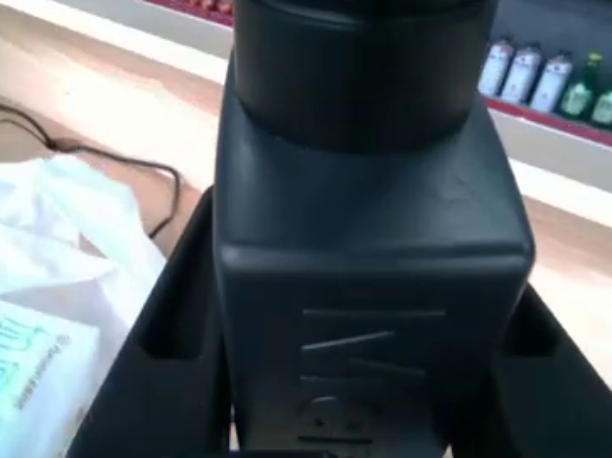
**Depth order question: does the spot at pixel x=309, y=255 come after the spot at pixel x=78, y=22 going away from the camera?**
No.

**So how far away from us is the spot at pixel x=365, y=21 in this picture in cm?**
5.8cm.

**The spot at pixel x=531, y=374 is how far from the camera in cm?**
7.9cm.

**the depth at the spot at pixel x=54, y=330 in cm?**
26.1cm.

**Which one's nearer, the spot at pixel x=525, y=69 or the spot at pixel x=435, y=241?**
The spot at pixel x=435, y=241.

**The spot at pixel x=365, y=21 to the spot at pixel x=531, y=374, how far in cm?**
5.4cm.

**How far apart are the spot at pixel x=435, y=241 and the spot at pixel x=525, y=69 in real space, point to point in cm?**
193.9cm.

